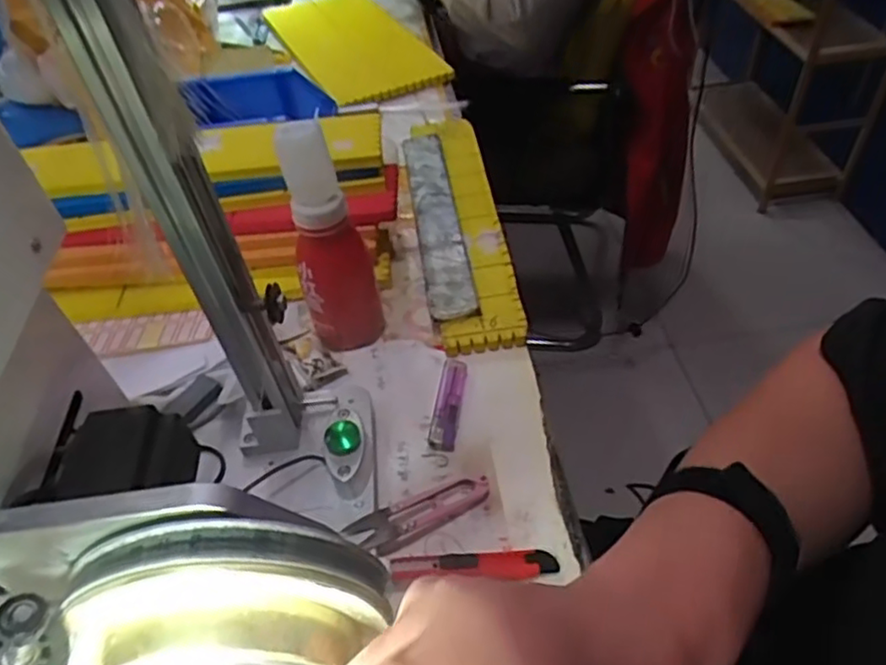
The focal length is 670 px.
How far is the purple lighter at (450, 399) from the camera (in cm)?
50.1
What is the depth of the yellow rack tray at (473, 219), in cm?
64.5
